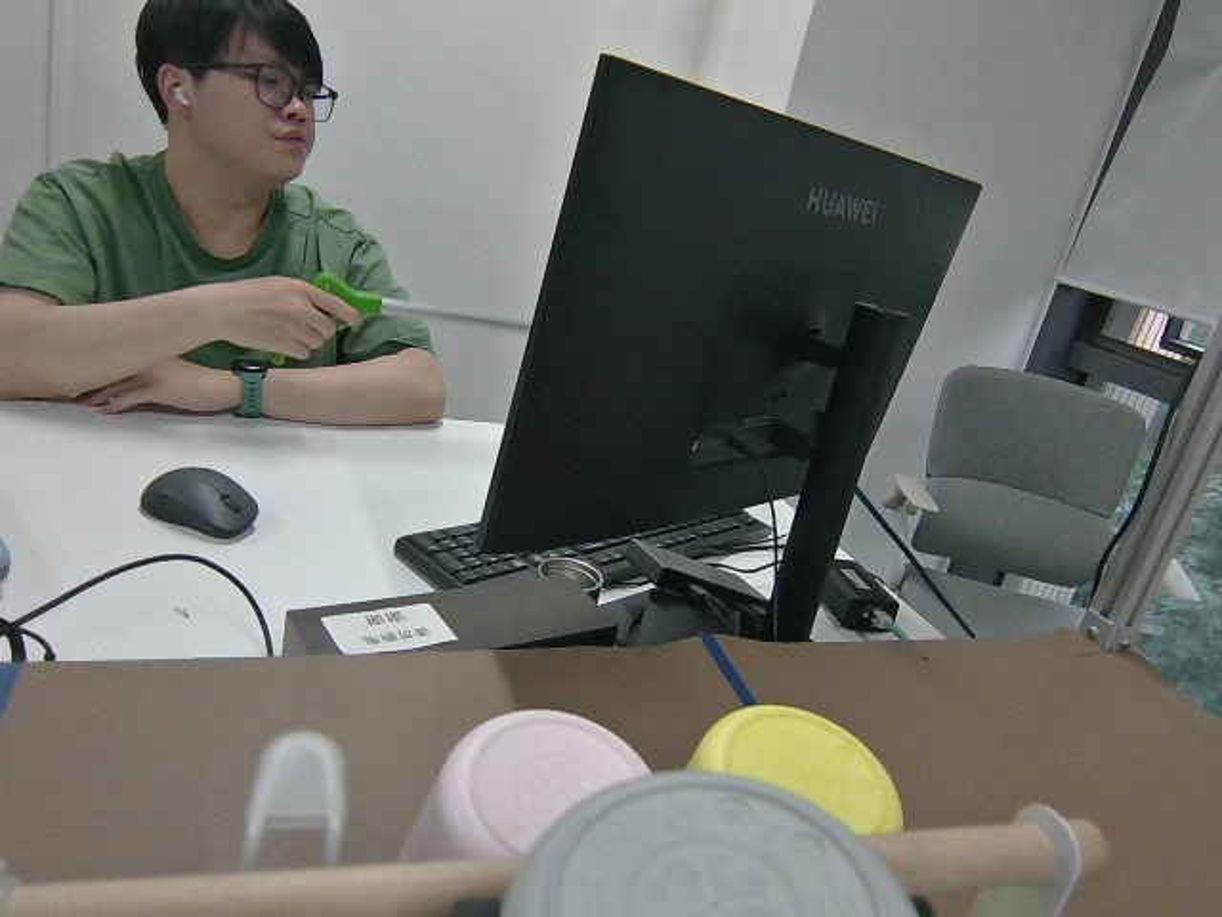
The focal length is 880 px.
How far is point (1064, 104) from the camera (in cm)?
206.5
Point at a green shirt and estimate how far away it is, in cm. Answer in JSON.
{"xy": [100, 234], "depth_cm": 104.5}
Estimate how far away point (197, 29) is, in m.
0.965
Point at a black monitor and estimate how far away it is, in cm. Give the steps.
Location: (749, 262)
Edges: (651, 529), (792, 118)
Size in the image = √((792 - 651)² + (529 - 118)²) = 435 px
True size ≈ 31.2 cm
Depth = focal length · true size / size in the image = 880 · 31.2 / 435 = 63.1 cm
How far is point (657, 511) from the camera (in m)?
0.684
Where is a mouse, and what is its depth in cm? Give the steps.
Location: (201, 501)
Edges: (150, 482), (255, 517)
Size in the image = √((255 - 150)² + (517 - 482)²) = 111 px
True size ≈ 9.8 cm
Depth = focal length · true size / size in the image = 880 · 9.8 / 111 = 77.7 cm
